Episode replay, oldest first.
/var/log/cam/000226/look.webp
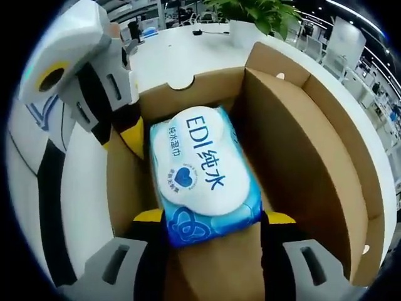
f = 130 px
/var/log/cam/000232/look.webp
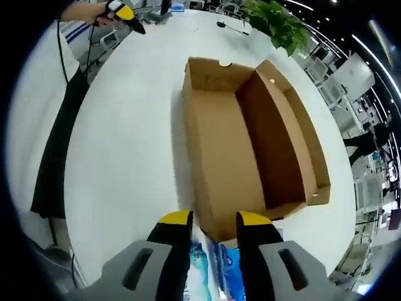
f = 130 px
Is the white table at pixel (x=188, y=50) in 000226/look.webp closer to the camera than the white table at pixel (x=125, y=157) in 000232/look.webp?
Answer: No
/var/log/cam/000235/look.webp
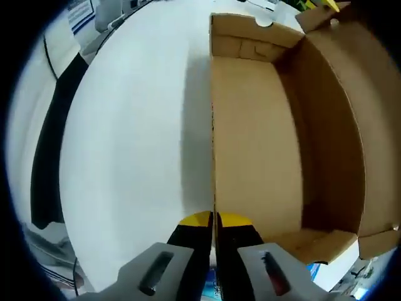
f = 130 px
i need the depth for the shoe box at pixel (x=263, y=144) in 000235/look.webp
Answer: About 15.4 centimeters
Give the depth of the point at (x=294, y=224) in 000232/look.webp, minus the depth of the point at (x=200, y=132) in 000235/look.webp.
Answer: 8.2 centimeters
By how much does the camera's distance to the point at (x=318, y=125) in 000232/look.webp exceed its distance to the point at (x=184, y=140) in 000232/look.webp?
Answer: About 19.0 centimeters
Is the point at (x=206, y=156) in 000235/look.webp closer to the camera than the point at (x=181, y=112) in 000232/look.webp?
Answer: Yes
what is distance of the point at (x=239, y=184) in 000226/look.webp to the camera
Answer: About 9.7 centimeters
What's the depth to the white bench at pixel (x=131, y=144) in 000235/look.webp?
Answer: About 14.0 centimeters
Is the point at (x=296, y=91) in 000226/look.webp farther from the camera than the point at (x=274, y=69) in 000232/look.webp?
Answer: No
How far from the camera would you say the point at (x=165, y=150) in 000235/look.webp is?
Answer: About 14.4 centimeters
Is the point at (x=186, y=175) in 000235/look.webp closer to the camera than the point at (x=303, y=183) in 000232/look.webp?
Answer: Yes
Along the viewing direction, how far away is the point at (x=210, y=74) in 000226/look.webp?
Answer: About 12.2 centimeters
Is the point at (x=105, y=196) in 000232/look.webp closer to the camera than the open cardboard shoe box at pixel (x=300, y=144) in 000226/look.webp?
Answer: No
